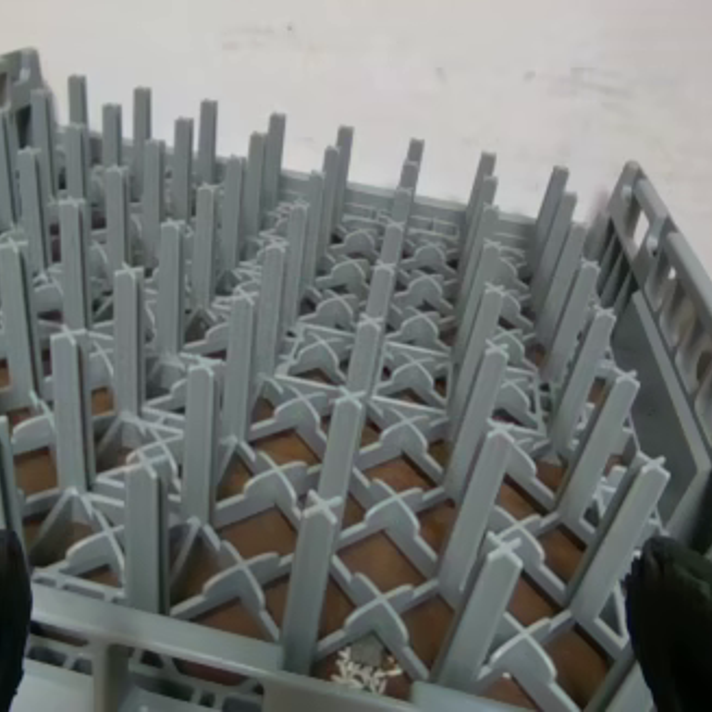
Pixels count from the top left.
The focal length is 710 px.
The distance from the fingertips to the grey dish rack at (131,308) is 24.2cm.
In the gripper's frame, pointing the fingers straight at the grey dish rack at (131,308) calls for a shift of 9.0cm to the left and 6.2cm down.
